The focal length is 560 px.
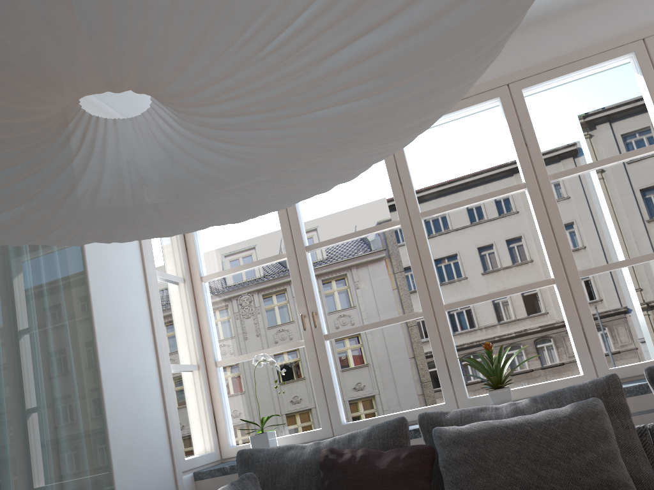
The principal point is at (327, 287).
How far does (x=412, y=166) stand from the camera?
93.3 feet

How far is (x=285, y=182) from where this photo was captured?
3.76 feet

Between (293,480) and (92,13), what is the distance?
2128mm

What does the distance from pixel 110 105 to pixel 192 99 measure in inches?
99.7

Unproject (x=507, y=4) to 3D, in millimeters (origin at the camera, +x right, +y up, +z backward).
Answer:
(272, 426, -851)

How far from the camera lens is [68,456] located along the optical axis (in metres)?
2.16

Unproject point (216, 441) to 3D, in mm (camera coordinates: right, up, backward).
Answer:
(-635, -890, -3253)

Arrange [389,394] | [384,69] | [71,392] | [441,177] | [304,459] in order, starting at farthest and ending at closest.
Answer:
[389,394], [441,177], [304,459], [71,392], [384,69]

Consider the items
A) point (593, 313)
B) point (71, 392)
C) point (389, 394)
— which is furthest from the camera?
point (389, 394)

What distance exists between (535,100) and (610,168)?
27.8 metres

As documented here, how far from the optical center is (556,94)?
974 inches

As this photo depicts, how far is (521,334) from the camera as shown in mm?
54581

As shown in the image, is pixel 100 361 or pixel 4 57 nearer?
pixel 4 57

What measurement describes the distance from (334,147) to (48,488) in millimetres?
1732

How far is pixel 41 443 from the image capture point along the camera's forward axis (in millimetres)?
2055

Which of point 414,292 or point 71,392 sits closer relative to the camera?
point 71,392

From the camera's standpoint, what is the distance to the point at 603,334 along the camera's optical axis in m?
50.7

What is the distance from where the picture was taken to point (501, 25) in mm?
899

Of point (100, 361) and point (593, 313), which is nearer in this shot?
point (100, 361)

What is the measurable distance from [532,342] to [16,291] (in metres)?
56.1

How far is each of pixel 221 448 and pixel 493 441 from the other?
1.72m

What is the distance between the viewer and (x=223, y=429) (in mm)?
3274

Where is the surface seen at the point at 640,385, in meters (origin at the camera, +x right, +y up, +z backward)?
(1.34, -0.42, -2.42)
